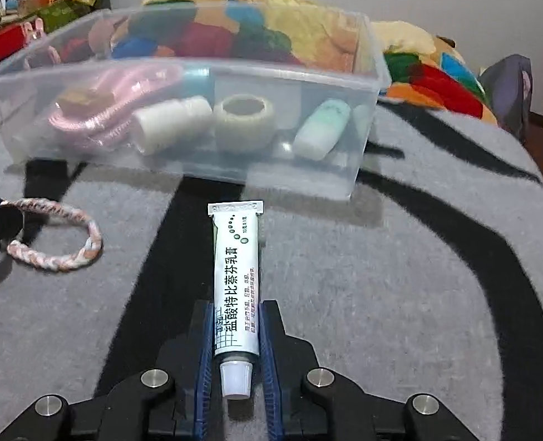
which one closer to camera, point 353,68 or point 128,248? Reply in plain English.
Point 128,248, I think.
Where along the depth axis is point 370,55, counting from the camera, in millimeters? Reply in plain English.
The depth is 172 millimeters.
Distance of point 248,128 from the lens, in millimeters? Reply in plain English.
166 millimeters from the camera.
What's the depth to point 236,141, in millimeters? Reply in plain English.
Estimated at 173 millimeters.
